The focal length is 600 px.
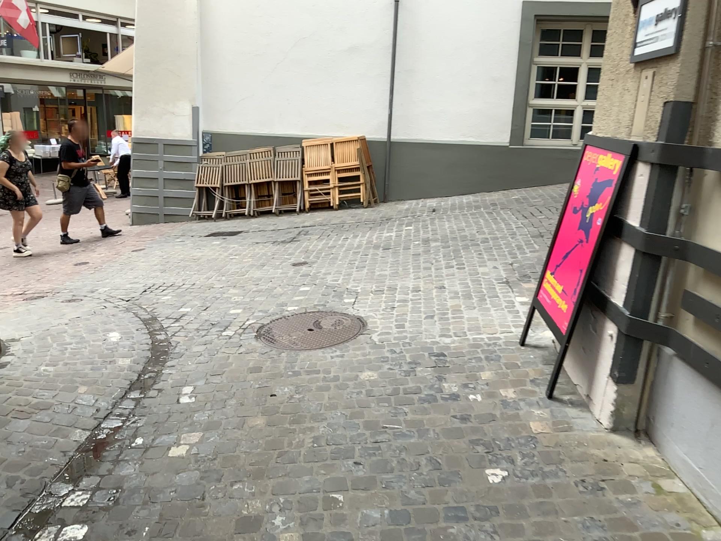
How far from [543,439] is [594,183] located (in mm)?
1287

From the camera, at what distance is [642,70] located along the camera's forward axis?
2.70 meters

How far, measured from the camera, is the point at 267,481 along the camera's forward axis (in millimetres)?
2416

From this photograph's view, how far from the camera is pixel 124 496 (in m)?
2.37

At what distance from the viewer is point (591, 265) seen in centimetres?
303

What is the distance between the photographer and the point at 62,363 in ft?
11.6

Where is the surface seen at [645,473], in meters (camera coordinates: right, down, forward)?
(1.14, 0.79, 2.35)

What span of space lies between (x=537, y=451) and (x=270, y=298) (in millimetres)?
2811

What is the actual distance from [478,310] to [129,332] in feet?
7.98

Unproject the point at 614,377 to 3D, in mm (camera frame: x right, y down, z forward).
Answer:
(1129, 464, 2617)

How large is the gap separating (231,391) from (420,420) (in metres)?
1.06

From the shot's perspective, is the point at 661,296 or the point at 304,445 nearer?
the point at 661,296

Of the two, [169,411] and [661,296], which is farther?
[169,411]

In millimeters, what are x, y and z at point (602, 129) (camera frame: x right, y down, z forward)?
(1271, -723, 3082)

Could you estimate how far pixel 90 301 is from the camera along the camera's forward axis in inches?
190

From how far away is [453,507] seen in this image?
7.25 ft

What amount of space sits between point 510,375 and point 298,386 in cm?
114

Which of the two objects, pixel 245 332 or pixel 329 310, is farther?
pixel 329 310

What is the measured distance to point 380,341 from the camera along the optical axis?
12.5ft

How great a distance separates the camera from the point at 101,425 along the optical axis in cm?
290

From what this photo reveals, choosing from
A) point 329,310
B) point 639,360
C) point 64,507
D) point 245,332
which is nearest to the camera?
point 64,507

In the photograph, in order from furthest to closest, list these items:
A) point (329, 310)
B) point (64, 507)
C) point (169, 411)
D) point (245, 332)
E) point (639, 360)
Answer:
point (329, 310), point (245, 332), point (169, 411), point (639, 360), point (64, 507)

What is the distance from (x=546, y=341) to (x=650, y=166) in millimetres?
1457
